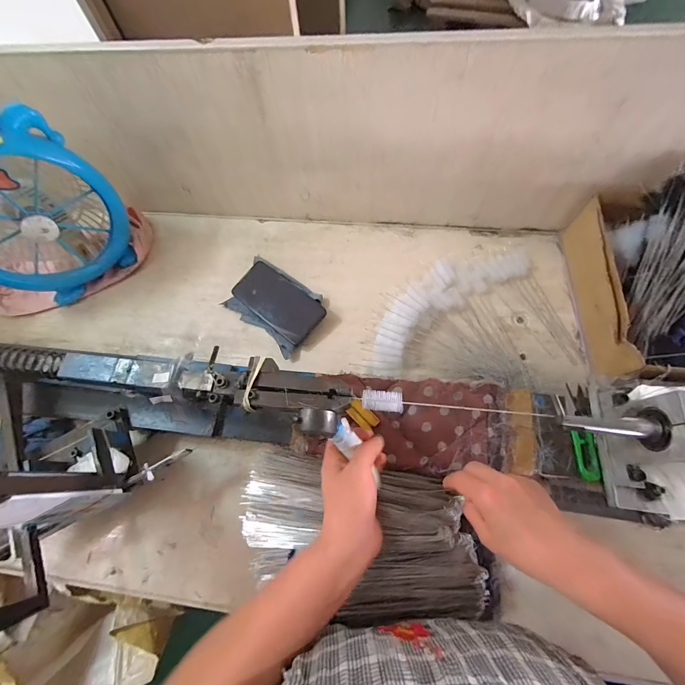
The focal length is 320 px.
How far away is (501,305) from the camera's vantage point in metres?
0.523

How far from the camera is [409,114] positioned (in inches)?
16.43

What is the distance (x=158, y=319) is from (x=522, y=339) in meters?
0.598

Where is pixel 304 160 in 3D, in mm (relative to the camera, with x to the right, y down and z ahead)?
(-60, -287, 504)

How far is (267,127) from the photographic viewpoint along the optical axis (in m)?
0.458

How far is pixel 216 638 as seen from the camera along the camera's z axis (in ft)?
0.866

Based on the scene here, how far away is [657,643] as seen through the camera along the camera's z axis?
0.783ft

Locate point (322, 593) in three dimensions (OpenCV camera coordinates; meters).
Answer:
(-0.016, 0.205, 0.260)

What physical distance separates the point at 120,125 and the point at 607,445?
0.784 meters

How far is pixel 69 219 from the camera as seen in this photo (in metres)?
0.563

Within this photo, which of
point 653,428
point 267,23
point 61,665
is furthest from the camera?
point 267,23

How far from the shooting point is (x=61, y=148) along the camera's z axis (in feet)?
1.454

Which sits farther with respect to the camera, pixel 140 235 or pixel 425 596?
pixel 140 235

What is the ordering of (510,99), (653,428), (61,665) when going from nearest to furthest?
(653,428)
(510,99)
(61,665)

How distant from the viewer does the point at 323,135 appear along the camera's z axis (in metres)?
0.463

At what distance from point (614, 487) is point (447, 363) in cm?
23.1

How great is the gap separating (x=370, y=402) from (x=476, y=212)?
0.429 m

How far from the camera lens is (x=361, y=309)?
0.527 m

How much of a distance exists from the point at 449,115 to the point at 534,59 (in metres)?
0.097

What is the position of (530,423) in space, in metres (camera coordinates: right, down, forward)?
(0.237, 0.102, 0.402)

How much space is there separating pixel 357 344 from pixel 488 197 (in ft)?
1.079

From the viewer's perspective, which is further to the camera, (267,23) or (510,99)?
(267,23)

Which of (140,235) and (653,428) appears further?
(140,235)
